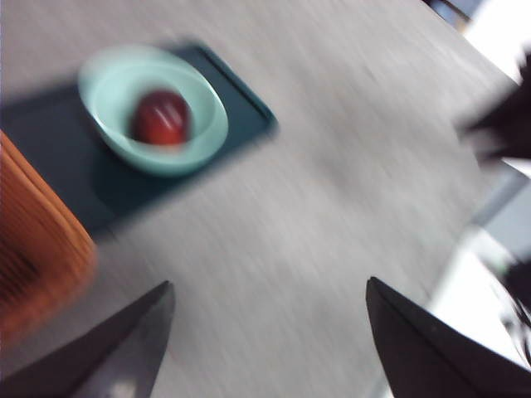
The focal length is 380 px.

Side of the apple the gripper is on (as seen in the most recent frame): right
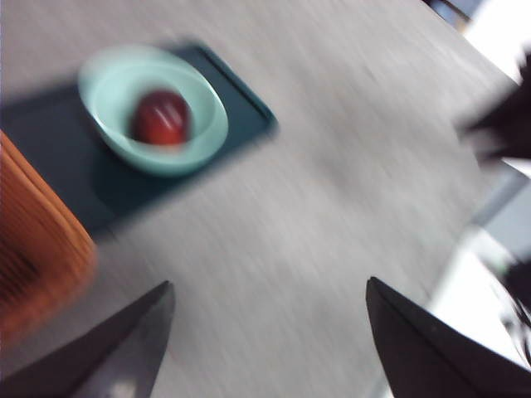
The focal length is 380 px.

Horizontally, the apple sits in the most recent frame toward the left.
